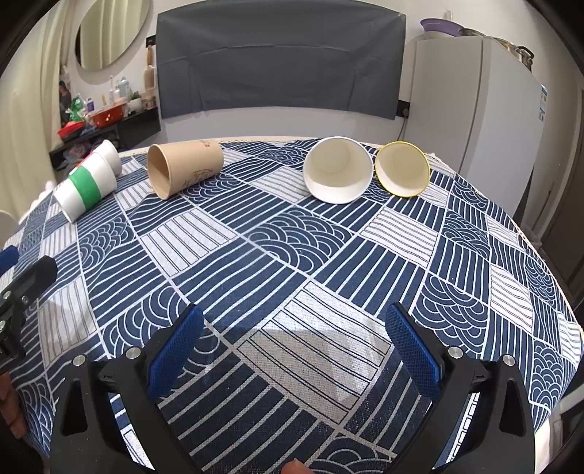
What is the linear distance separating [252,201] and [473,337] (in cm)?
24.9

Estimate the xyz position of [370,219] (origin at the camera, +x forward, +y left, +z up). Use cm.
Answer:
(22.6, -8.3, 2.4)

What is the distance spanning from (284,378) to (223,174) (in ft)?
0.881

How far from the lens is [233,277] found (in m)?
0.158

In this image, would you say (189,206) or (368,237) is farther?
(189,206)

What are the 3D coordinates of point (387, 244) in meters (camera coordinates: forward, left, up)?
(0.194, -0.088, -0.003)

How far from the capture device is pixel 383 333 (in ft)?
0.421

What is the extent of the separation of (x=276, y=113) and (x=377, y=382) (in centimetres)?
104.8

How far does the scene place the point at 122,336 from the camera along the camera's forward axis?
0.110 m

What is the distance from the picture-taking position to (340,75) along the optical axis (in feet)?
2.556

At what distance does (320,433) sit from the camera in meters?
0.082

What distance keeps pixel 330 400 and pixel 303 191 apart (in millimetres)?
219

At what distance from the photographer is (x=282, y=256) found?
0.583ft

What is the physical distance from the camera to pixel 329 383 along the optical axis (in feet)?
0.342

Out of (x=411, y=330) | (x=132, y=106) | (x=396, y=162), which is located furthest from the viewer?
(x=132, y=106)

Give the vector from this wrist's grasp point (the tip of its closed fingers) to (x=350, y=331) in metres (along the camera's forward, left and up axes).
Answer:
(0.001, -0.036, -0.020)

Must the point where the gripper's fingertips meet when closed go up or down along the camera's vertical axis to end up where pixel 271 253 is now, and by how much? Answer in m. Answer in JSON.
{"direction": "up", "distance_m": 0.027}

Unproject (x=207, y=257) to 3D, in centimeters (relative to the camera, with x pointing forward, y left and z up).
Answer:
(17.2, 6.7, -1.3)

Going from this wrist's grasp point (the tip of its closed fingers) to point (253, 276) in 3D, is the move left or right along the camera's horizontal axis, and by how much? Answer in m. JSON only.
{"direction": "left", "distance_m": 0.029}

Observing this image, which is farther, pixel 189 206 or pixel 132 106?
pixel 132 106

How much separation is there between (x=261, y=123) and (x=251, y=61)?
0.310m

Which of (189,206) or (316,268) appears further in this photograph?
(189,206)

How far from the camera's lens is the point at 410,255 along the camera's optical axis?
18.5 cm

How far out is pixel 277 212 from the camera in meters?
0.226

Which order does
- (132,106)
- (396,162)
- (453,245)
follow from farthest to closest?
(132,106), (396,162), (453,245)

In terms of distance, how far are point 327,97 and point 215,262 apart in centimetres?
98.0

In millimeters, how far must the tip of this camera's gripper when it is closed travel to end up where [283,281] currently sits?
32
